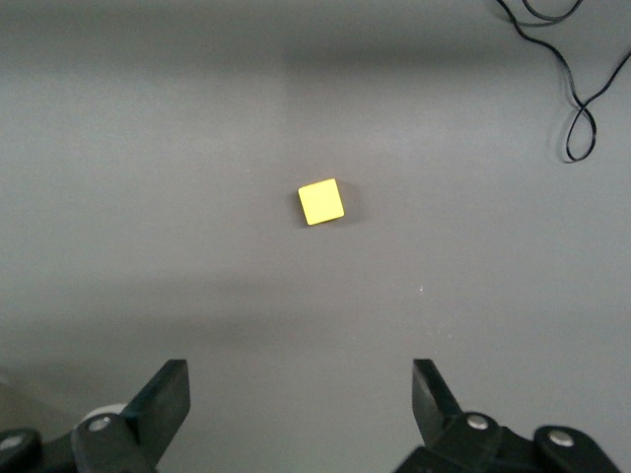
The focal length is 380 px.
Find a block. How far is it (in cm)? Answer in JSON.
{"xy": [320, 199], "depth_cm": 50.4}
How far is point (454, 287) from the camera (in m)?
0.566
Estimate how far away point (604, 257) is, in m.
0.548
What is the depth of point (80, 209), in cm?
57.1
